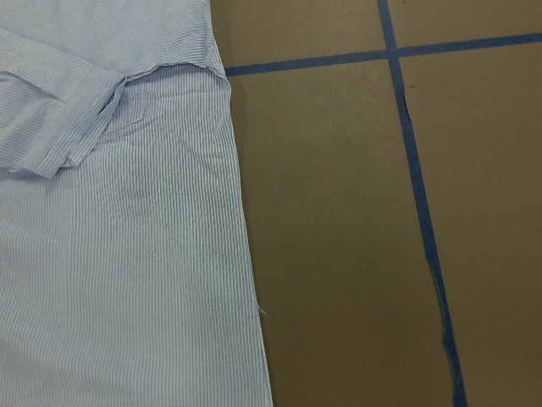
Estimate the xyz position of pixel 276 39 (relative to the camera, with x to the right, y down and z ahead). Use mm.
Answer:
(4, -158, 381)

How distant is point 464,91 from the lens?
1.148 ft

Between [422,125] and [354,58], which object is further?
[354,58]

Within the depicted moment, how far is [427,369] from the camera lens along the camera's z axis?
0.288 metres

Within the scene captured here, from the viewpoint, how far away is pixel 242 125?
35.6 centimetres

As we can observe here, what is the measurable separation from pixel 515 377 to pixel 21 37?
53.9 cm

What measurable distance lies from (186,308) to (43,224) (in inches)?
5.73

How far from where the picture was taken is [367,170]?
0.335 meters

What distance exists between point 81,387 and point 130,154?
191mm

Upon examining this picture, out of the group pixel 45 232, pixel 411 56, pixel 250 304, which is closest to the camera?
pixel 250 304

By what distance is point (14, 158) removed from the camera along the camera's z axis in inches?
13.88

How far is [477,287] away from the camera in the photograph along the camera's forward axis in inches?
11.89

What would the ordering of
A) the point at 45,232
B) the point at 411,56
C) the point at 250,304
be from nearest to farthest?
the point at 250,304
the point at 45,232
the point at 411,56

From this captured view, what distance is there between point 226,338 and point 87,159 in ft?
0.653

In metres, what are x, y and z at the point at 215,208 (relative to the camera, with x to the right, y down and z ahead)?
(-0.048, 0.005, 0.335)

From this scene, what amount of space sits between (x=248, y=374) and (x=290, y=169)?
16.8 centimetres

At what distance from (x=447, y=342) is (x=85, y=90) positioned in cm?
37.7

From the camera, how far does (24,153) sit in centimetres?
35.3

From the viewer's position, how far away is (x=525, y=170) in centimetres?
32.5

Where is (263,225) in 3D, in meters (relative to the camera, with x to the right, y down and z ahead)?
(-0.007, 0.020, 0.328)

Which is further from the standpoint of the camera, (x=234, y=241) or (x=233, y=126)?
(x=233, y=126)

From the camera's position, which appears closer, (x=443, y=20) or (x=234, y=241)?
(x=234, y=241)

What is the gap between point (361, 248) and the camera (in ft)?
1.039
